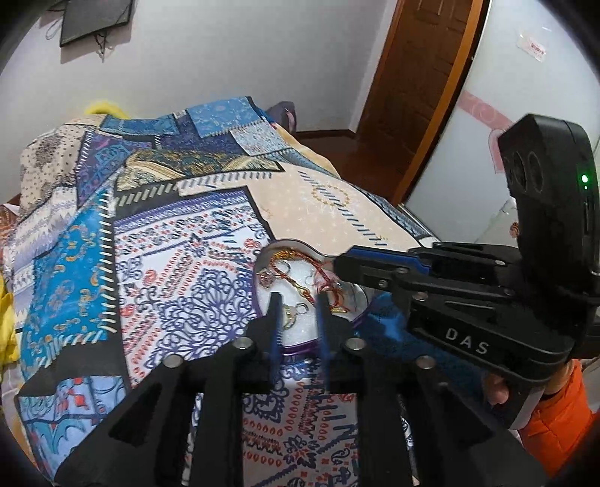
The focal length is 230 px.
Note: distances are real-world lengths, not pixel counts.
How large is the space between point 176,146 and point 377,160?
5.853 ft

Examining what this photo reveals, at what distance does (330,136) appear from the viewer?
202.1 cm

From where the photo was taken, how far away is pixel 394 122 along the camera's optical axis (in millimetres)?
1617

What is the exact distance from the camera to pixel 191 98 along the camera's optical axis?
3.428 feet

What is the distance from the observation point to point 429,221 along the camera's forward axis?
1144 mm

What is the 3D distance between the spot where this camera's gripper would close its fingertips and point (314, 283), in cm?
5.9

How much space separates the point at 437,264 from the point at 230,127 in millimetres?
622

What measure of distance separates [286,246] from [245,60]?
4.676 ft

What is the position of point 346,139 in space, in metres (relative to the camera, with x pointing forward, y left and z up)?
(2.063, -0.451, 1.000)

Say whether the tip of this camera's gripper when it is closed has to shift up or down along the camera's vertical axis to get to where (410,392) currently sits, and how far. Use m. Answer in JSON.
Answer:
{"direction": "down", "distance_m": 0.018}

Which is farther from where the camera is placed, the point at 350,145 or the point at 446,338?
the point at 350,145

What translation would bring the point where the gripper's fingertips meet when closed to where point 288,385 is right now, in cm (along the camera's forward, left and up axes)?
(1.3, 0.8, -6.9)

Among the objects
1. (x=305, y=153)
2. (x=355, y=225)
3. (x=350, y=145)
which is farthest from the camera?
(x=350, y=145)

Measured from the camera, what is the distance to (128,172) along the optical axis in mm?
227

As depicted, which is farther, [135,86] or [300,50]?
[300,50]

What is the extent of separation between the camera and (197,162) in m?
0.28

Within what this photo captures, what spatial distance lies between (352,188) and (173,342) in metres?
0.31

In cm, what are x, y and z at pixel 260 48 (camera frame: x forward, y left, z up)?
(103.3, 24.6, 119.1)

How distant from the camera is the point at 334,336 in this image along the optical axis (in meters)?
0.09

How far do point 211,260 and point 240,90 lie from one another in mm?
1421

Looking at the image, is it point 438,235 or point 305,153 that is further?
point 438,235

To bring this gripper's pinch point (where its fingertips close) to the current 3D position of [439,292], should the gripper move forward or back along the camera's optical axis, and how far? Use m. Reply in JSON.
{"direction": "back", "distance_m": 0.040}

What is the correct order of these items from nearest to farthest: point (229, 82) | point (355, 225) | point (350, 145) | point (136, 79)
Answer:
point (355, 225) < point (136, 79) < point (229, 82) < point (350, 145)

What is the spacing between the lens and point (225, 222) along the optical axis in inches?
9.66

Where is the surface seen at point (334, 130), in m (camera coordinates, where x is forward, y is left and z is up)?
(1.979, -0.320, 1.051)

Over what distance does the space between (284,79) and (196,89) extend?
617 millimetres

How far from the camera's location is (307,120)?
1.71 metres
